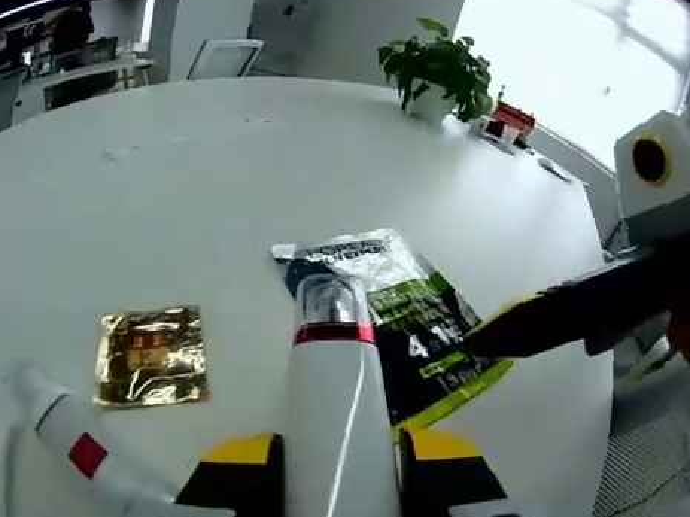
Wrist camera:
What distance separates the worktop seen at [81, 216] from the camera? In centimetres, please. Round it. It's about 21 centimetres away.
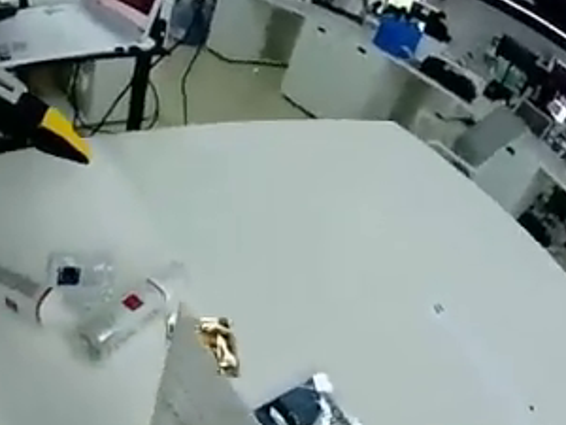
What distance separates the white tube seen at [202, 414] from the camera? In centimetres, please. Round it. It's about 13 centimetres away.
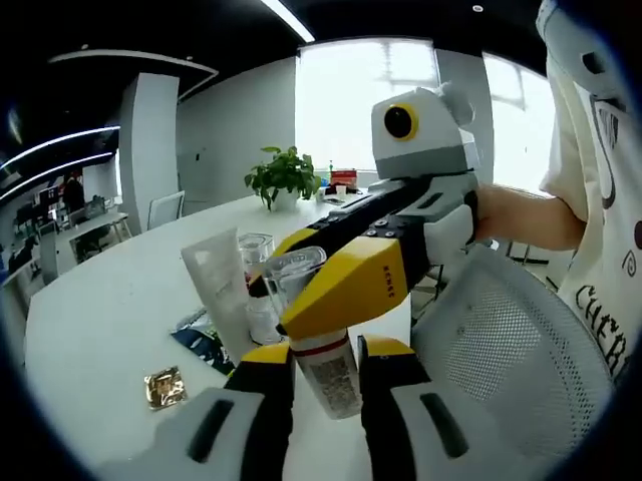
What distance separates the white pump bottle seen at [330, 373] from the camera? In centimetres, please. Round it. It's about 9 centimetres away.
